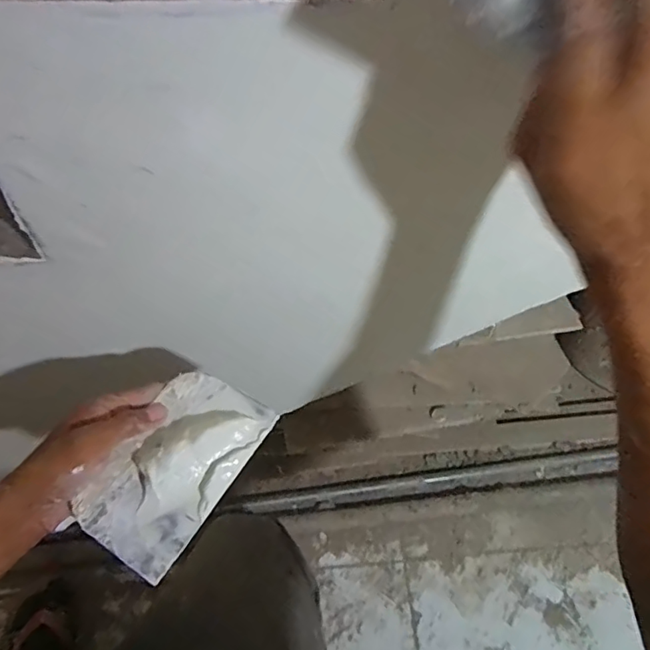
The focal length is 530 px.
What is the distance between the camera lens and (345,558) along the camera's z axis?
2.821ft

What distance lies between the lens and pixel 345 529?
34.59 inches

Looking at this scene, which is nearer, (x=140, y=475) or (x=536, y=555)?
(x=140, y=475)

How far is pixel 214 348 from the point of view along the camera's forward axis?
1.863 feet

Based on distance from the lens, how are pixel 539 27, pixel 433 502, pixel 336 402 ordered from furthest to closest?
pixel 433 502 → pixel 336 402 → pixel 539 27

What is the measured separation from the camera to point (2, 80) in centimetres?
30.1

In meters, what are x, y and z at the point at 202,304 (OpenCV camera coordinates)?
(-0.122, -0.020, 0.531)

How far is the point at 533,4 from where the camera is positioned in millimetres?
200

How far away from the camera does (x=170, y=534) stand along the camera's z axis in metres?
0.375

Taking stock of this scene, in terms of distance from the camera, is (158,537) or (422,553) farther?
(422,553)

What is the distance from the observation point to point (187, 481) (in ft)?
1.275

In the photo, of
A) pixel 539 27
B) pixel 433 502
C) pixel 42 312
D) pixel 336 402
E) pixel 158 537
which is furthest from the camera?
pixel 433 502

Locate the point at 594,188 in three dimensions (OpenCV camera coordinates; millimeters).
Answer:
(118, -60, 233)

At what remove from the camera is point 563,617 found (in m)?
0.820

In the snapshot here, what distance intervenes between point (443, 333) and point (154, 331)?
29.0 cm

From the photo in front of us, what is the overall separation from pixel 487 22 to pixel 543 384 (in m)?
0.654

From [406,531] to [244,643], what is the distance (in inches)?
15.55

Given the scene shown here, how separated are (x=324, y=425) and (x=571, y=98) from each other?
1.834 ft

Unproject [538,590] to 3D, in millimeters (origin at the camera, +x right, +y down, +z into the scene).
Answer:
(337, 420, 838)

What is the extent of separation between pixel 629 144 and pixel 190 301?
403 millimetres

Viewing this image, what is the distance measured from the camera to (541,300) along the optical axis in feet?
1.620

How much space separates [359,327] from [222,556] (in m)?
0.322
